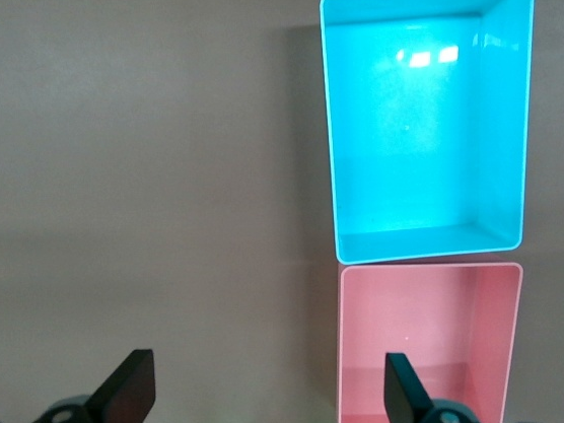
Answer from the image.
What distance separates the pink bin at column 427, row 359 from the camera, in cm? 59.1 centimetres
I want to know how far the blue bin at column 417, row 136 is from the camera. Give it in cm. 52.6 centimetres
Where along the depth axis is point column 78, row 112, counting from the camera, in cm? 52.3 centimetres
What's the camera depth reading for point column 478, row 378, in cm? 55.1 centimetres
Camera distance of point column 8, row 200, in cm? 54.9 centimetres
